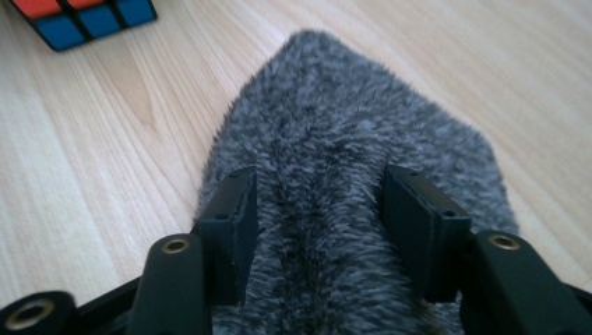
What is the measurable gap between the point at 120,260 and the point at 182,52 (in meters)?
0.108

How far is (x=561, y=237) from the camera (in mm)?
135

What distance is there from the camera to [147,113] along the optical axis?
147mm

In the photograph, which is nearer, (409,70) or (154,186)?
(154,186)

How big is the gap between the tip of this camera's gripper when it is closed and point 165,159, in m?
0.074

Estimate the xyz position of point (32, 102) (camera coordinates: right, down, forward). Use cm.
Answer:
(-12.7, -3.2, 14.6)

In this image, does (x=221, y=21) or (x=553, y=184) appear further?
(x=221, y=21)

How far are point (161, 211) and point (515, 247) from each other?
12.3 centimetres

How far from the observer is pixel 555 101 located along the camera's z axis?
16.4cm

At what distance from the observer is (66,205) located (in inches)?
5.04

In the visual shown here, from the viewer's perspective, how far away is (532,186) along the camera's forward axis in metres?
0.144

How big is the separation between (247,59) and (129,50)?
6.4 centimetres

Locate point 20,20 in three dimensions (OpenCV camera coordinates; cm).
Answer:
(-15.0, -8.1, 16.5)

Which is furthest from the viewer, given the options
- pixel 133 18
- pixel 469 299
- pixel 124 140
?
pixel 133 18

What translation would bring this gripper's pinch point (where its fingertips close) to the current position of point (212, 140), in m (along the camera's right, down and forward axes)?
(-0.048, -0.021, 0.031)

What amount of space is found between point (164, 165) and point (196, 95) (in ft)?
0.130

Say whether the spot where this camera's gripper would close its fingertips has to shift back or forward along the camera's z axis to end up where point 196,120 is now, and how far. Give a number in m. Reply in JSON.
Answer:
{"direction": "forward", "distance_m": 0.035}

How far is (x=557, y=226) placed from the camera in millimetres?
137

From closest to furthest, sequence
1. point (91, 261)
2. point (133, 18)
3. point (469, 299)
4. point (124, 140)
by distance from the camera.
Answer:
point (469, 299) < point (91, 261) < point (124, 140) < point (133, 18)

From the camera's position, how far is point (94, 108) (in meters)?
0.146

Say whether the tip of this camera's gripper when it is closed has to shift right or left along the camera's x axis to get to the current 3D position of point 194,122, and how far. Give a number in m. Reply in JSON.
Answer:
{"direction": "left", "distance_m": 0.057}

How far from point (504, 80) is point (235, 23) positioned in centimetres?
15.5

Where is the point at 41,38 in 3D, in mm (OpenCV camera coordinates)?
(-136, -70, 161)

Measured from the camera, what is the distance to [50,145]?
0.453 feet

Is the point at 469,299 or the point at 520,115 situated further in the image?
the point at 520,115

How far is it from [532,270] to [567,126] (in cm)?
14.8

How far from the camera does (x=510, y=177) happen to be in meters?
0.145
